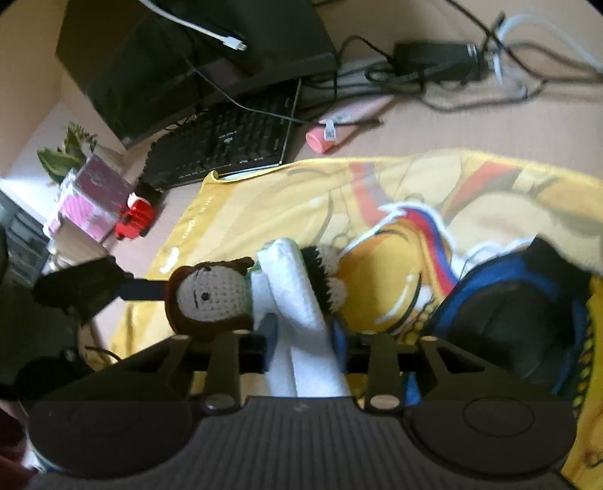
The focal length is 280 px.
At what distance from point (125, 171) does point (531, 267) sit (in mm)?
1148

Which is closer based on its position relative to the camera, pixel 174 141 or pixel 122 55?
pixel 122 55

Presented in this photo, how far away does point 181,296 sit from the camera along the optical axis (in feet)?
0.594

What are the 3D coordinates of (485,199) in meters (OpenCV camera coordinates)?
(0.139, -0.040, 0.174)

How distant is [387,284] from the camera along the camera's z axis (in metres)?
0.185

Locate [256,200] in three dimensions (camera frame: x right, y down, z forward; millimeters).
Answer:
(-49, -60, 313)

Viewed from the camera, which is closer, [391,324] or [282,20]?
[391,324]

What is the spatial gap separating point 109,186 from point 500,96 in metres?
0.778

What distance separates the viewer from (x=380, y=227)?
8.31 inches

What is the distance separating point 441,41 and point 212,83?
305 mm

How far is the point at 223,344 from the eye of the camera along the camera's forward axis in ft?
0.280

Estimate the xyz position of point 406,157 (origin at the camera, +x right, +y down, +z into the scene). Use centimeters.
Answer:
(9.8, -8.7, 23.5)

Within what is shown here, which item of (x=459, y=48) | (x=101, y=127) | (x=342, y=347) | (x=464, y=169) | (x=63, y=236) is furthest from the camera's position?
(x=101, y=127)

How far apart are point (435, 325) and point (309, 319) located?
7.9cm

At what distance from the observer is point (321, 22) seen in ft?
0.600

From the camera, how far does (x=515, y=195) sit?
161mm

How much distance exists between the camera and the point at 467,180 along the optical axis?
19.0 cm

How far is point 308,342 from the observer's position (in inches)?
5.12

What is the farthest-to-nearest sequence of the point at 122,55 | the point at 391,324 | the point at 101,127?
1. the point at 101,127
2. the point at 122,55
3. the point at 391,324

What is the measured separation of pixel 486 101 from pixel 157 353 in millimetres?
346

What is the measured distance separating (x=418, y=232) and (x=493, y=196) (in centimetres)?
6.9

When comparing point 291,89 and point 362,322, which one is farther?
point 291,89

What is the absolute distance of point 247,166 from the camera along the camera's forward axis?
342mm
